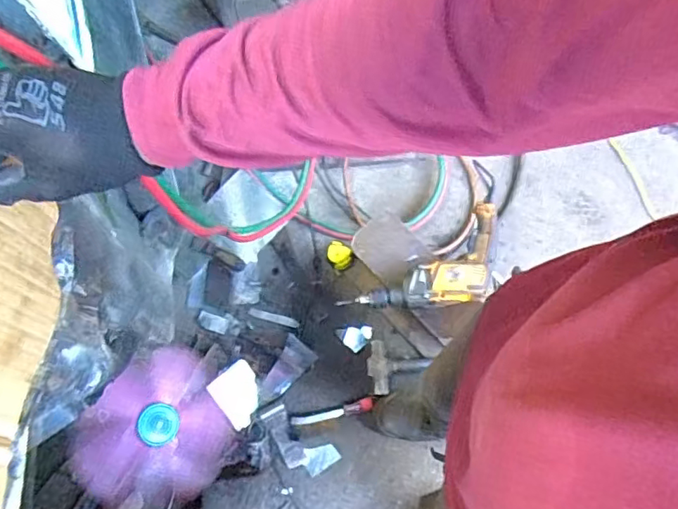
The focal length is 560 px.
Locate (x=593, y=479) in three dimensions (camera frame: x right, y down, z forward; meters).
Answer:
(0.128, 0.113, 0.283)

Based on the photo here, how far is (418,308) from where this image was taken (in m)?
1.16

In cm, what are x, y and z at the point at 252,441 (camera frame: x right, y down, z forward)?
(-20.3, 44.0, 132.7)

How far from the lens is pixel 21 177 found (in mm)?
375

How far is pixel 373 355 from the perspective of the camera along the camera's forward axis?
1.38m

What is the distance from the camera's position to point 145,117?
1.209ft

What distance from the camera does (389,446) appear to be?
1344 millimetres

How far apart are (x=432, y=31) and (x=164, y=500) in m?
1.29

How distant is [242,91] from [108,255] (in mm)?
331

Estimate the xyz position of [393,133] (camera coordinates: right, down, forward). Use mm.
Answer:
(35, -76, 357)

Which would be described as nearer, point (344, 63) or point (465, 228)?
point (344, 63)

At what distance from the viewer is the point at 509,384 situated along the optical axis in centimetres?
37.0

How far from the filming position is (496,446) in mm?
366

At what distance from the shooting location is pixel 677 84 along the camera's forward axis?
10.25 inches

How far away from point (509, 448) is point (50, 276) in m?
0.38

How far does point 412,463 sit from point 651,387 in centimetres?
116.4

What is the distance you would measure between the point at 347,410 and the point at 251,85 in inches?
44.03

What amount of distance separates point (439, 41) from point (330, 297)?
115.9 cm

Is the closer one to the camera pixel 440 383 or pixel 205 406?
pixel 440 383

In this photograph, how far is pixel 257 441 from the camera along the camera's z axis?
1.33 meters

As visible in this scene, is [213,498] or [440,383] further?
[213,498]

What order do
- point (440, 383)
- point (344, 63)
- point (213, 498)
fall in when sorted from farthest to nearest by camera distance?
point (213, 498), point (440, 383), point (344, 63)

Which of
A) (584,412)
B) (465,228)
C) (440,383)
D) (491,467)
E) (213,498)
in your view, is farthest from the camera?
(465,228)
